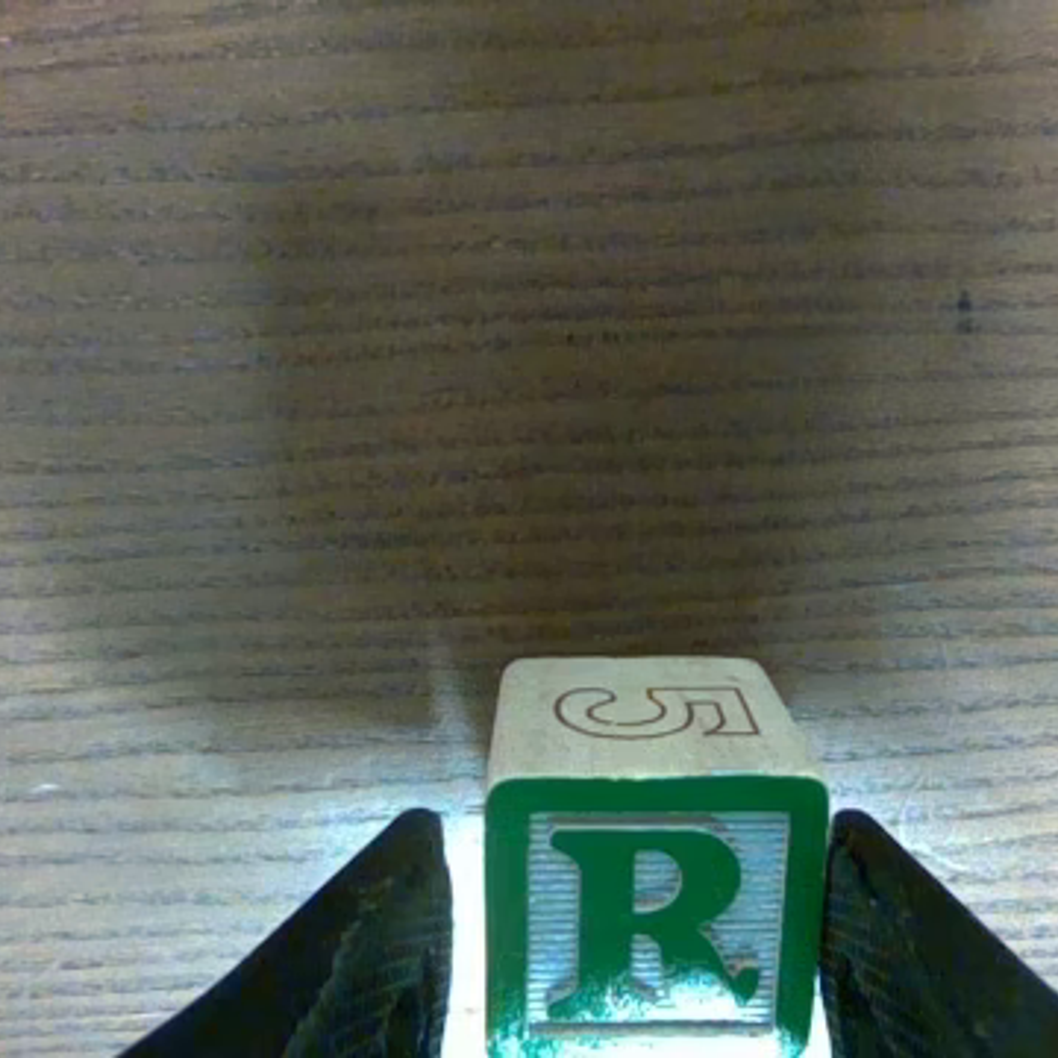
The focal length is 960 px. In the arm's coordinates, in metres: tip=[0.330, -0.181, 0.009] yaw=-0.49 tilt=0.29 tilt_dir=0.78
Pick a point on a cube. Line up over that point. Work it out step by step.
Cube: pixel (653, 768)
Going straight down, the gripper lands at: (615, 867)
Gap right in the picture ≈ 0.002 m
Gap up in the picture ≈ 0.015 m
Picture right, in the arm's axes = (cos(yaw), sin(yaw)) = (cos(-0.49), sin(-0.49)) = (0.882, -0.471)
Picture up, in the arm's axes = (-sin(yaw), cos(yaw)) = (0.471, 0.882)
Move = gap right · picture right + gap up · picture up = 0.002 · (0.882, -0.471) + 0.015 · (0.471, 0.882) = (0.009, 0.012) m
Goal = tip + move = (0.330, -0.181) + (0.009, 0.012) = (0.339, -0.169) m
Distance to move = √(0.009² + 0.012²) = 0.015 m
Lined up already (within 0.02 m)? 0.015 < 0.02, so yes
